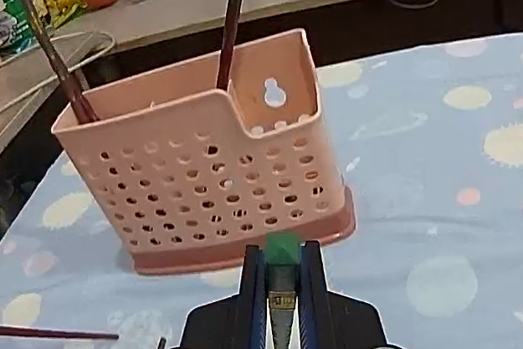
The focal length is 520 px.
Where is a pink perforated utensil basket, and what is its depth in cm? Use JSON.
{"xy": [193, 170], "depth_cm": 35.3}
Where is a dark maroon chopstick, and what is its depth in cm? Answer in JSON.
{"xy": [226, 53], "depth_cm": 32.1}
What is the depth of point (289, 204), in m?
0.369
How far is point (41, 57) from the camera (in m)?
0.810
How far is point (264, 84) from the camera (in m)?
0.382
